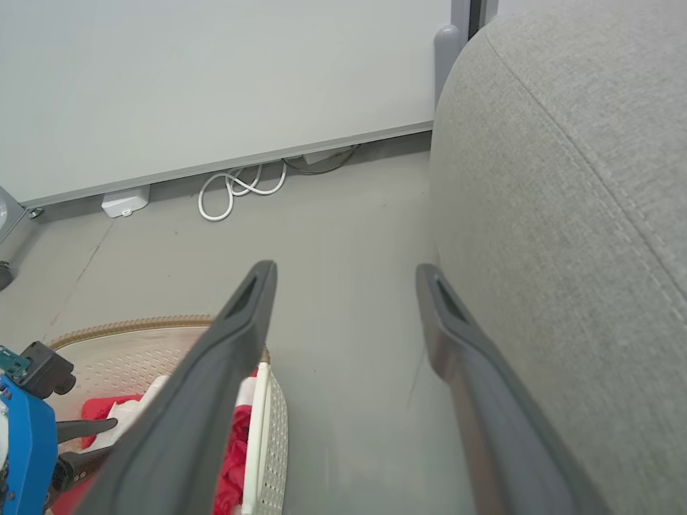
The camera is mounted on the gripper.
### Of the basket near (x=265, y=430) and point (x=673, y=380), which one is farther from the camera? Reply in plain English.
The basket near (x=265, y=430), I'd say.

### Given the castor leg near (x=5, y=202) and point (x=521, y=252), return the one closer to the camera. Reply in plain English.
Point (x=521, y=252) is closer to the camera.

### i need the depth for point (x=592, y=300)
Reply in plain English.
Approximately 0.137 metres.

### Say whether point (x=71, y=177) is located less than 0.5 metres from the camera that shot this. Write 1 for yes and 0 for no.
0

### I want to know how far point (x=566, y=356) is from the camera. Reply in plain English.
0.145 metres or so.

